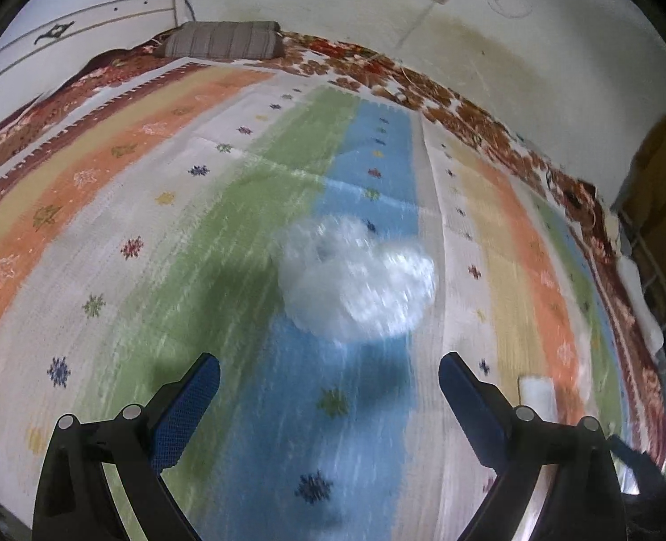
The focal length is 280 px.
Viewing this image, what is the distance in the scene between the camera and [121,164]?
0.231 m

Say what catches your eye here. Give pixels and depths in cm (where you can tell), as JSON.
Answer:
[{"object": "crumpled clear plastic wrap", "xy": [357, 276]}, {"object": "striped multicoloured woven bedspread", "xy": [102, 236], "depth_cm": 17.5}]

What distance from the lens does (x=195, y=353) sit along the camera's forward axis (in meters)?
0.154

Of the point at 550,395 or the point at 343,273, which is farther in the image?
the point at 550,395

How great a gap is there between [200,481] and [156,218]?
20.9 cm

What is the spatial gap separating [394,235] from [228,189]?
177 mm

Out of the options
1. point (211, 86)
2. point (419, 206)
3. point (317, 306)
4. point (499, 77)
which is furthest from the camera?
point (499, 77)

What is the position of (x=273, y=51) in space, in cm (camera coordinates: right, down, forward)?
(-17.4, -65.8, 61.1)

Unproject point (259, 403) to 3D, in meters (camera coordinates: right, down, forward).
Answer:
(-0.045, 0.081, 0.149)

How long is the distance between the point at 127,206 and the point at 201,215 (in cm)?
8.0

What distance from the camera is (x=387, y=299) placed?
0.149 m

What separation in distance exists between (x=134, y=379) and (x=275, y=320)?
0.108 meters

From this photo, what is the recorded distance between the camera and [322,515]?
11.4cm

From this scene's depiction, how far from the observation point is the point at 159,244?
0.627ft

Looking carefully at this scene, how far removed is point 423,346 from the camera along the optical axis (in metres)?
0.211

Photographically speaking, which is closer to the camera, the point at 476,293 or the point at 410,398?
the point at 410,398

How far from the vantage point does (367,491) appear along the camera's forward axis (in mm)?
131

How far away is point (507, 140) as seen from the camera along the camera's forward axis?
71.9 cm
